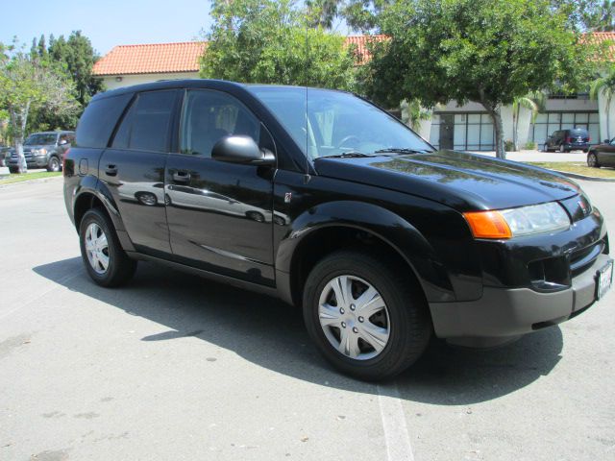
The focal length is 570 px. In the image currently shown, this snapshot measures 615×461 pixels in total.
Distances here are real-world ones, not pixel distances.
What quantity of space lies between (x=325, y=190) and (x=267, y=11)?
21.4 meters

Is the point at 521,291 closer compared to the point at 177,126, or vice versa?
the point at 521,291

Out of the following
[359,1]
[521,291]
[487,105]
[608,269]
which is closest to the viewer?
[521,291]

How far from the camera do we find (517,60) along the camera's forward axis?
18.4 metres

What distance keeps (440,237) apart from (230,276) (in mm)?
1710

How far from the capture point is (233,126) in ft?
13.5

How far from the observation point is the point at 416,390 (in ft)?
11.0

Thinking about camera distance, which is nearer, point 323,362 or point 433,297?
point 433,297

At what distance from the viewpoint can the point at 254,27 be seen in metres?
22.5

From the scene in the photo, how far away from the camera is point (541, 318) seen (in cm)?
297

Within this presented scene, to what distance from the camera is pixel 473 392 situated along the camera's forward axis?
10.9ft

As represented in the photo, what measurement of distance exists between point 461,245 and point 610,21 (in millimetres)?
73383

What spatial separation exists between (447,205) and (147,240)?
2.75 m

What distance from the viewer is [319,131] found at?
13.2 feet

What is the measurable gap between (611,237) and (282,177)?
586 cm

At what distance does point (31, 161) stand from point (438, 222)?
26775 mm

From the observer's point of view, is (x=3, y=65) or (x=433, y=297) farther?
(x=3, y=65)

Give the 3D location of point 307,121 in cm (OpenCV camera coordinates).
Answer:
(0, -77, 400)

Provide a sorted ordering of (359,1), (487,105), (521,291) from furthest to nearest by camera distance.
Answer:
(359,1) → (487,105) → (521,291)

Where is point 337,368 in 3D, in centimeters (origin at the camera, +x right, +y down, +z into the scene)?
(19, 86, 354)

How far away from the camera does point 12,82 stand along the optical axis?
883 inches

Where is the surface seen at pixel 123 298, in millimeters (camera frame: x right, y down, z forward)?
(-1695, 624, 5238)

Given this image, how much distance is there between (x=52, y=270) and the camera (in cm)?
644
